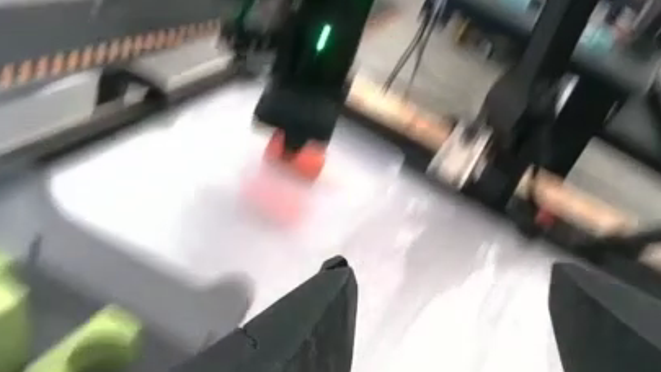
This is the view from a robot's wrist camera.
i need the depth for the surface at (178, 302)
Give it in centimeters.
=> 37.8 centimeters
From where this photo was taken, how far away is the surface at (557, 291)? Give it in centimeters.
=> 9.7 centimeters
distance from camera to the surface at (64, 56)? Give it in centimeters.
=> 215.6 centimeters
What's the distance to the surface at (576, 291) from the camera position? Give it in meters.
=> 0.085 meters
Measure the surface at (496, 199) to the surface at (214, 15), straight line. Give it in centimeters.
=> 249.5 centimeters
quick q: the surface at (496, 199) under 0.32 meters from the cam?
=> no
